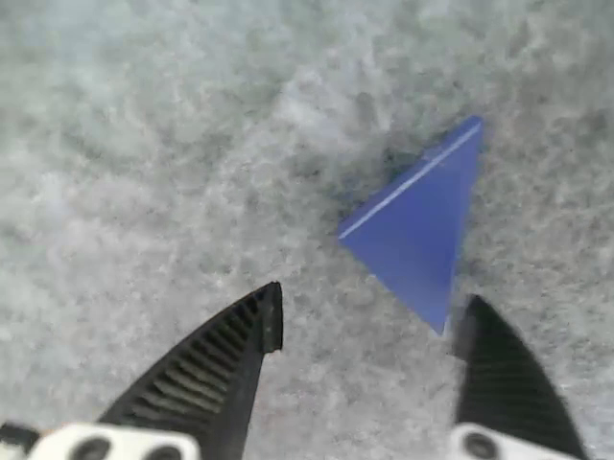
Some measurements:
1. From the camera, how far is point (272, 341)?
11.4 cm
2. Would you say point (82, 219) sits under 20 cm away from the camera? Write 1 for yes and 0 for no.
1
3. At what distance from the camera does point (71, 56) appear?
11.4 cm
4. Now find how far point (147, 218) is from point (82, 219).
2.1 cm
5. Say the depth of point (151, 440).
7.1 cm
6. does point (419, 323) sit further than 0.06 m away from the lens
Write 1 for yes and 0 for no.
1
